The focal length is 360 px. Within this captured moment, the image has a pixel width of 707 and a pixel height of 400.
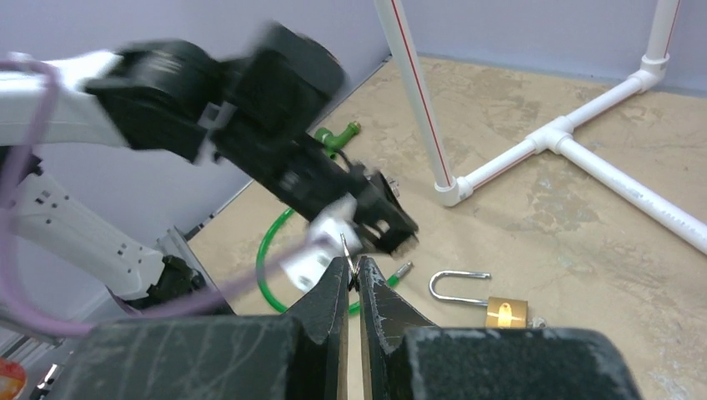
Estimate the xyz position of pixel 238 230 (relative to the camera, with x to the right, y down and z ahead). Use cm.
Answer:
(-25.0, 5.2, 74.1)

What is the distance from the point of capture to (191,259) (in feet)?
2.393

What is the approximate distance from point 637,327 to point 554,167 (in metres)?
0.252

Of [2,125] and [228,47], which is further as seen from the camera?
[228,47]

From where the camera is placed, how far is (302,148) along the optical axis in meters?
0.296

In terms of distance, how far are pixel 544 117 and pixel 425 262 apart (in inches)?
13.26

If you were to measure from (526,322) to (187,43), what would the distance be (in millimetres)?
439

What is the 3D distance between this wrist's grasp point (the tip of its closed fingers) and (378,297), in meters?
0.052

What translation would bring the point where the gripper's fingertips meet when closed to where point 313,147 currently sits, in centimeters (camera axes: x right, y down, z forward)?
(-3.8, -7.5, 15.5)

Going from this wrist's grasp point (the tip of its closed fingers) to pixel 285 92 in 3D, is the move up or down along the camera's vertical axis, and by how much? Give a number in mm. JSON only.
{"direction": "up", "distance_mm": 103}

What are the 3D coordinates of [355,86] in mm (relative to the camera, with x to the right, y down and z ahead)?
(-13, -326, 993)

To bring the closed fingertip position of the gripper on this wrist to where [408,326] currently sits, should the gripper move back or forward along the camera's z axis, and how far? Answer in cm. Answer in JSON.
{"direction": "back", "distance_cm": 7.0}

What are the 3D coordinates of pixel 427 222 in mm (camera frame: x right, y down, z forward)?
(106, 28, 574)

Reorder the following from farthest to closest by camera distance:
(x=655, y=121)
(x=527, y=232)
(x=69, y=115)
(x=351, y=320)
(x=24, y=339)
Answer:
(x=24, y=339) → (x=655, y=121) → (x=527, y=232) → (x=69, y=115) → (x=351, y=320)

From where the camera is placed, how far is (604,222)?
0.467 meters

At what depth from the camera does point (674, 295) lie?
389 mm

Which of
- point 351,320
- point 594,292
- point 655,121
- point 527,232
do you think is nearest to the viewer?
point 351,320

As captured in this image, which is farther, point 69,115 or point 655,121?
point 655,121

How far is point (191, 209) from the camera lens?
0.834 meters

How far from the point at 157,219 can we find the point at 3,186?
464mm

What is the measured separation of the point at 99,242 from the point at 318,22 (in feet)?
2.201

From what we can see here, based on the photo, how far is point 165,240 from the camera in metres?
0.800

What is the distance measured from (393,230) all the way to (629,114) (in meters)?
0.454

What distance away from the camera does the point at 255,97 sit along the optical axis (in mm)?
252

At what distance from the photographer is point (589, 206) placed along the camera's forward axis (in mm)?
490

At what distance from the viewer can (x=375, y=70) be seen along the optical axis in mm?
979

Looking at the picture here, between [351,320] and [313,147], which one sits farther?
[313,147]
